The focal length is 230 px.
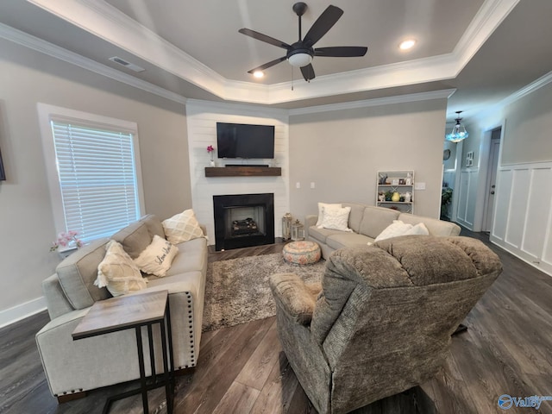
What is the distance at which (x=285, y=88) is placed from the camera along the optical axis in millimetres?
4105

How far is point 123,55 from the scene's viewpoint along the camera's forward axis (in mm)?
2531

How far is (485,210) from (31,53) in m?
7.93

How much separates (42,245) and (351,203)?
169 inches

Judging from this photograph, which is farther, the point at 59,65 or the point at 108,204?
the point at 108,204

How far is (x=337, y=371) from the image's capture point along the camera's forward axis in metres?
1.05

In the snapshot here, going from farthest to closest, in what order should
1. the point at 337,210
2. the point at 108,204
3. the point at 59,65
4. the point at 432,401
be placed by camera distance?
1. the point at 337,210
2. the point at 108,204
3. the point at 59,65
4. the point at 432,401

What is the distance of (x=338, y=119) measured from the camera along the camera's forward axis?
444cm

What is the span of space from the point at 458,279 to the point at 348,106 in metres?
4.13

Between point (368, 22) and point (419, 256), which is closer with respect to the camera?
point (419, 256)

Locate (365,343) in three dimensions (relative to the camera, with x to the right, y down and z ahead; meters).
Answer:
(0.40, 0.61, 1.00)

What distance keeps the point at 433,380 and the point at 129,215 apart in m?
3.76

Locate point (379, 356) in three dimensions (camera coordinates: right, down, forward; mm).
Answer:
(492, 715, 1077)

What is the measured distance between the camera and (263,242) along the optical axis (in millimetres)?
4715

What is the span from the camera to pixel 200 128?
419cm

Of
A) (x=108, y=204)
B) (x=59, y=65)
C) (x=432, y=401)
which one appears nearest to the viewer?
(x=432, y=401)

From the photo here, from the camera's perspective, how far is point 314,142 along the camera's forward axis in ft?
15.3

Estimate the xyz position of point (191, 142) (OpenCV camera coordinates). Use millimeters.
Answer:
(-1553, -1187, 4164)

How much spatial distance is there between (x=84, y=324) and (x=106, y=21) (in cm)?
278

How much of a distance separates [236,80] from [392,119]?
2.87 meters

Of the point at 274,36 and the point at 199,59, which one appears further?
the point at 199,59

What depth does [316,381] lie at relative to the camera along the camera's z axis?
1.20 m

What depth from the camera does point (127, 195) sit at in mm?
3191
